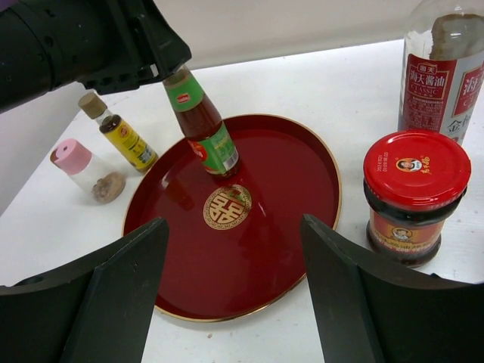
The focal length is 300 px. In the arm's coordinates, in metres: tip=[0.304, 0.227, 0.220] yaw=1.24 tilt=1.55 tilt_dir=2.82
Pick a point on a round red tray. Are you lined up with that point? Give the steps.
Round red tray: at (234, 260)
Going straight down, the gripper lands at: (309, 320)
Gap right in the picture ≈ -0.077 m
Gap up in the picture ≈ 0.074 m
Picture right, in the arm's axes = (cos(yaw), sin(yaw)) = (cos(1.24), sin(1.24)) = (0.325, 0.946)
Picture up, in the arm's axes = (-sin(yaw), cos(yaw)) = (-0.946, 0.325)
Move = gap right · picture right + gap up · picture up = -0.077 · (0.325, 0.946) + 0.074 · (-0.946, 0.325) = (-0.095, -0.049) m
New position = tip + move = (0.304, 0.227) + (-0.095, -0.049) = (0.209, 0.178) m
Length of the move = √((-0.095)² + (-0.049)²) = 0.107 m
Lined up (within 0.02 m)? 0.107 ≥ 0.02, so no
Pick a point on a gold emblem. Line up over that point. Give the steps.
Gold emblem: at (228, 206)
Going straight down, the gripper lands at: (309, 320)
Gap right in the picture ≈ -0.087 m
Gap up in the picture ≈ 0.153 m
Picture right, in the arm's axes = (cos(yaw), sin(yaw)) = (cos(1.24), sin(1.24)) = (0.325, 0.946)
Picture up, in the arm's axes = (-sin(yaw), cos(yaw)) = (-0.946, 0.325)
Move = gap right · picture right + gap up · picture up = -0.087 · (0.325, 0.946) + 0.153 · (-0.946, 0.325) = (-0.173, -0.033) m
New position = tip + move = (0.304, 0.227) + (-0.173, -0.033) = (0.131, 0.194) m
Length of the move = √((-0.173)² + (-0.033)²) = 0.176 m
Lined up to begin with (within 0.02 m)? 0.176 ≥ 0.02, so no
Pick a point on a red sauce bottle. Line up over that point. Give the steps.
Red sauce bottle: at (200, 121)
Going straight down, the gripper lands at: (309, 320)
Gap right in the picture ≈ -0.077 m
Gap up in the picture ≈ 0.202 m
Picture right, in the arm's axes = (cos(yaw), sin(yaw)) = (cos(1.24), sin(1.24)) = (0.325, 0.946)
Picture up, in the arm's axes = (-sin(yaw), cos(yaw)) = (-0.946, 0.325)
Move = gap right · picture right + gap up · picture up = -0.077 · (0.325, 0.946) + 0.202 · (-0.946, 0.325) = (-0.216, -0.007) m
New position = tip + move = (0.304, 0.227) + (-0.216, -0.007) = (0.088, 0.220) m
Length of the move = √((-0.216)² + (-0.007)²) = 0.216 m
Lined up to begin with (within 0.02 m)? 0.216 ≥ 0.02, so no
